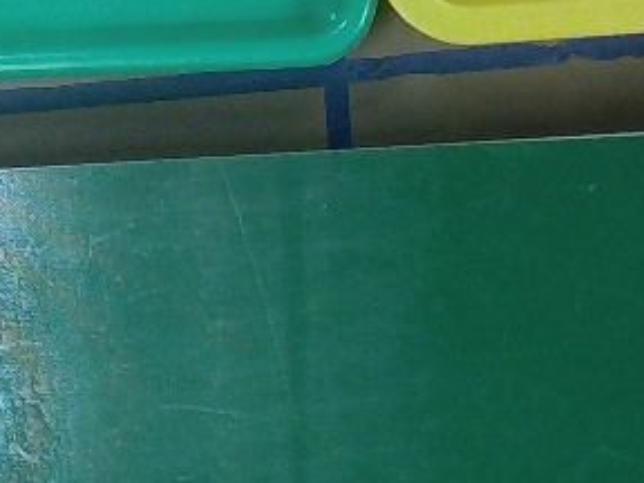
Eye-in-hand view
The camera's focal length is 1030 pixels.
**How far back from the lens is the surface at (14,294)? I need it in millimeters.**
382 mm or so.

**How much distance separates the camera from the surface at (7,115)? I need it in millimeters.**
444 mm or so.

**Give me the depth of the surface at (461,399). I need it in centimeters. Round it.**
It's about 38 cm away.

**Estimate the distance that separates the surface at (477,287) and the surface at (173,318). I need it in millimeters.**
Just about 112 mm.

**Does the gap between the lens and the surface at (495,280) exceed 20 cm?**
yes

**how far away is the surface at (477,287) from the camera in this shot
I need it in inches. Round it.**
Looks like 15 in.

